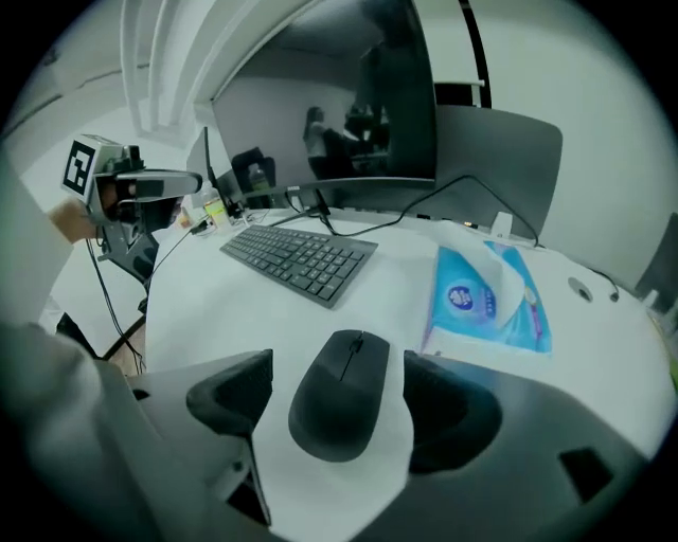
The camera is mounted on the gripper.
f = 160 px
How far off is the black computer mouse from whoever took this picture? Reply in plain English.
From where the picture was taken, the black computer mouse is about 9.5 centimetres away.

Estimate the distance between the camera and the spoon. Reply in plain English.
I don't see any spoon in this image.

